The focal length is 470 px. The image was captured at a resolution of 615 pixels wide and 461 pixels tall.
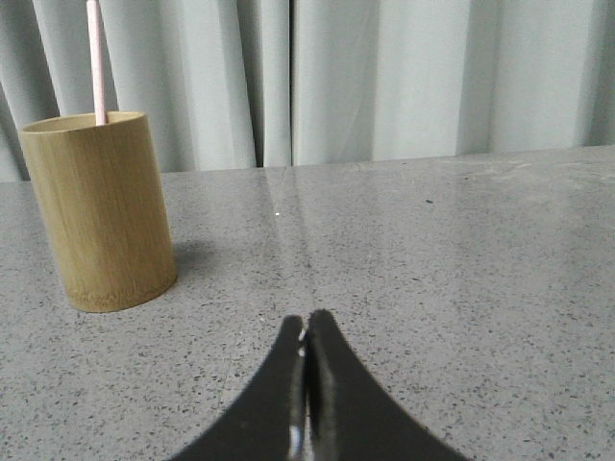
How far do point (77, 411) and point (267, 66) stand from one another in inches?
19.79

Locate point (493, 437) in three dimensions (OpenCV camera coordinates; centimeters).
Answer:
(8.4, 9.7, 21.1)

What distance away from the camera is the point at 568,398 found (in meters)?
0.230

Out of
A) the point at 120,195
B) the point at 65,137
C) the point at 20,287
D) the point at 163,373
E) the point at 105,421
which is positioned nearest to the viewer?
the point at 105,421

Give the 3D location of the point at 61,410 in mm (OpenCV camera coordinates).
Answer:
(-126, 99, 247)

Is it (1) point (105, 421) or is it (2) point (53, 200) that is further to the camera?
(2) point (53, 200)

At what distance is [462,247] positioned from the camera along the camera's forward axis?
392 mm

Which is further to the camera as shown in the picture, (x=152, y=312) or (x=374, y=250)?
(x=374, y=250)

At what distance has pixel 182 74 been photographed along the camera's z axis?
67.5 cm

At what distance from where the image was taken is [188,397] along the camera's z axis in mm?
249

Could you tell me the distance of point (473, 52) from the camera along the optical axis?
63.3 centimetres

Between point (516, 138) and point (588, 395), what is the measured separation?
1.752 ft

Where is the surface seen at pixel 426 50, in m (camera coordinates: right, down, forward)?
(0.163, -0.227, 0.638)

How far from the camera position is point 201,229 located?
0.475 meters

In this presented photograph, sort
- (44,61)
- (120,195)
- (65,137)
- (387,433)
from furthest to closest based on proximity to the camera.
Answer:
(44,61)
(120,195)
(65,137)
(387,433)

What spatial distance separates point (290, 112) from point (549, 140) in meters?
0.370

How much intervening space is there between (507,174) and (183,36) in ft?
1.505

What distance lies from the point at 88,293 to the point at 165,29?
458mm

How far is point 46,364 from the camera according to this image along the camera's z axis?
284 mm

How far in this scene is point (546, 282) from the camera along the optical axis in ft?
1.084

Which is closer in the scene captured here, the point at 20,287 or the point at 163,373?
the point at 163,373

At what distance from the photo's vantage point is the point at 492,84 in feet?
2.215

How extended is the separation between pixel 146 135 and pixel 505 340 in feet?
0.861
